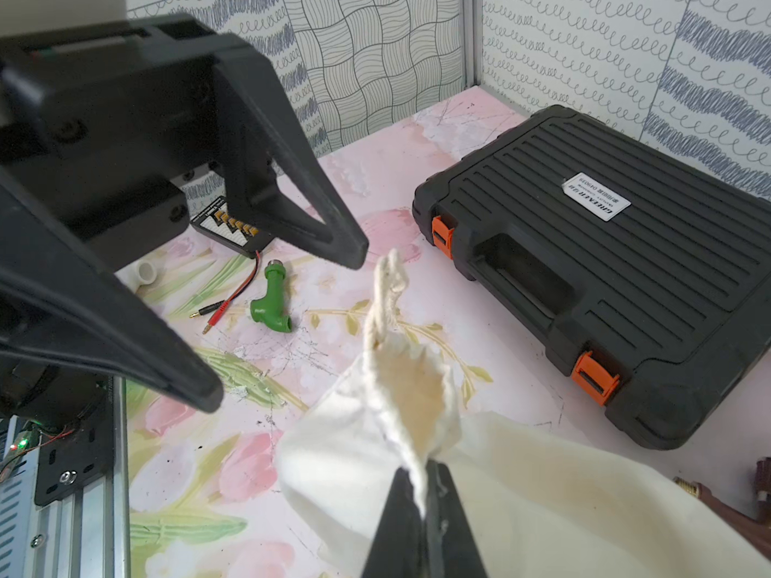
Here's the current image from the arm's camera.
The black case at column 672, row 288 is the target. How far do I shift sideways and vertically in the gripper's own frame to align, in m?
Move 0.235m right and 0.074m down.
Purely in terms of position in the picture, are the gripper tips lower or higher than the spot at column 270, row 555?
The gripper tips are higher in the picture.
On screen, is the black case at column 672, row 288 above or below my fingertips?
In the 2D image, the black case at column 672, row 288 is above the fingertips.
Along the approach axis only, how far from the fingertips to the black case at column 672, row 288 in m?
It's 0.241m.
